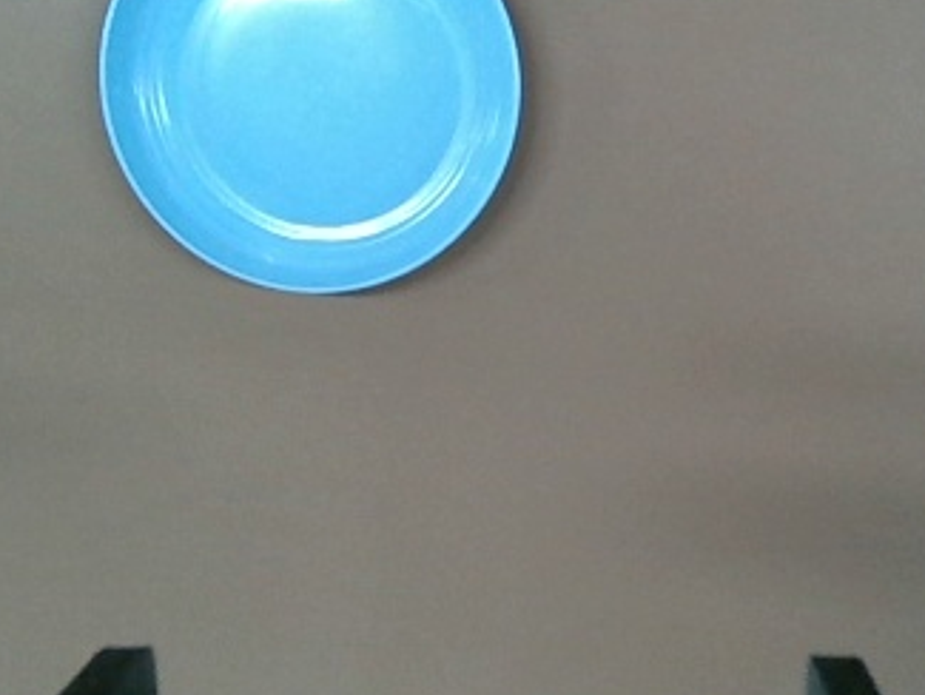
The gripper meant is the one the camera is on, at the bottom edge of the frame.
[request] Gripper needs to go left or right to reach the blue plate at (311, 75)? Answer in JSON.
[reply] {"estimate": "left"}
[request] How far does the hand need to go straight ahead to be even with the blue plate at (311, 75) (meters)? Answer in JSON.
[reply] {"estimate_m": 0.391}
[request] Using the camera on my hand, how far up or down is the blue plate at (311, 75) from where I point (meters)? Answer in JSON. Count up as positive.
[reply] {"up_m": 0.116}
